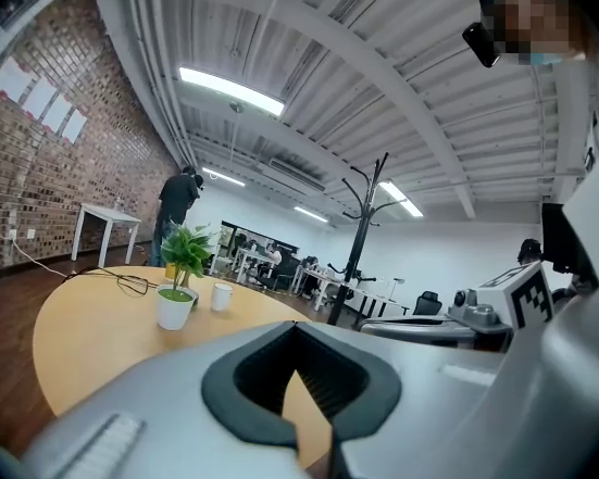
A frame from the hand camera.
> Check: the plant at (x=177, y=290) nearer than 2.5 ft to camera? Return a boolean.
true
> camera to the spot at (x=398, y=142) distance pls
I need it in feet.
about 6.4 ft
> Camera-to-spot at (x=427, y=253) range in feet?
about 10.1 ft
> Which of these is closer to the viewer: the spot at (x=257, y=112) or the spot at (x=329, y=221)?
the spot at (x=257, y=112)
> Which is farther from the spot the photo was taken from, the spot at (x=283, y=268) or the spot at (x=306, y=272)?
the spot at (x=306, y=272)
> In this image, is the spot at (x=251, y=284) over 20 ft away from the camera? Return a boolean.
false
